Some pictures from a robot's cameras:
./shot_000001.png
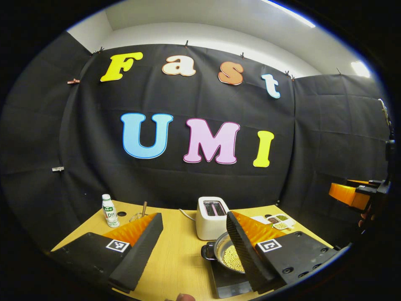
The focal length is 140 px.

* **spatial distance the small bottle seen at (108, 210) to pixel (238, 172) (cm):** 86.3
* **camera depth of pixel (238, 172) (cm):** 95.5
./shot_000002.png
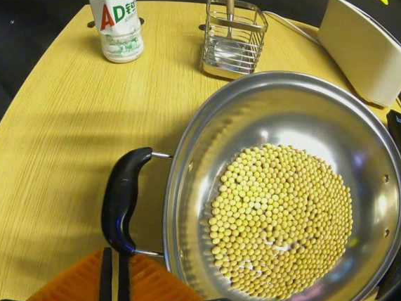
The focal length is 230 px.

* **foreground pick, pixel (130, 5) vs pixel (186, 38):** pixel (130, 5)
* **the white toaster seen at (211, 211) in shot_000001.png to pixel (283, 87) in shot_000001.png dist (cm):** 126.3
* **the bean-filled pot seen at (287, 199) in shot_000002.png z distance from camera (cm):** 22.5
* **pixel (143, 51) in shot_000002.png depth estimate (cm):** 33.1
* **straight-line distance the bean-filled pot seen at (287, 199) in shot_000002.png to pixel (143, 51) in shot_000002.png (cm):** 31.8
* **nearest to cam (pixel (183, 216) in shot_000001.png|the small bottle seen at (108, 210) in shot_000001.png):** small bottle seen at (108, 210) in shot_000001.png
